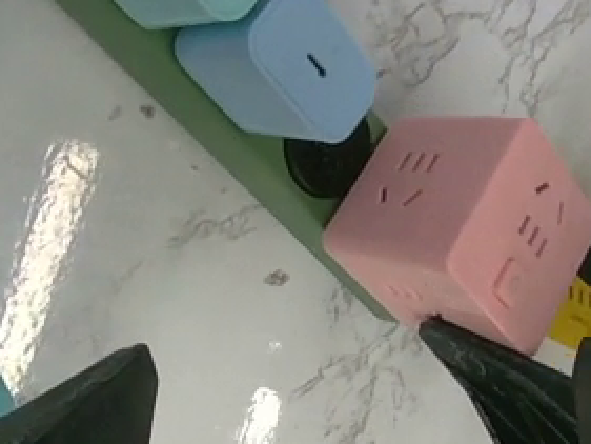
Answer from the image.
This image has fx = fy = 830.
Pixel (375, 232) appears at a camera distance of 0.26 metres.
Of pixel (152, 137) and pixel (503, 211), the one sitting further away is pixel (152, 137).
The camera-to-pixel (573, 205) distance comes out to 0.27 metres.
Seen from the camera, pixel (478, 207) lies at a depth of 0.24 metres.
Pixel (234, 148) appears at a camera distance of 0.27 metres.
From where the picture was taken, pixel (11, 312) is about 0.28 metres away.
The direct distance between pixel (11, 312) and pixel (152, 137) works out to 0.08 metres.
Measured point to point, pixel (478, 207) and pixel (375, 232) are 0.04 metres apart.
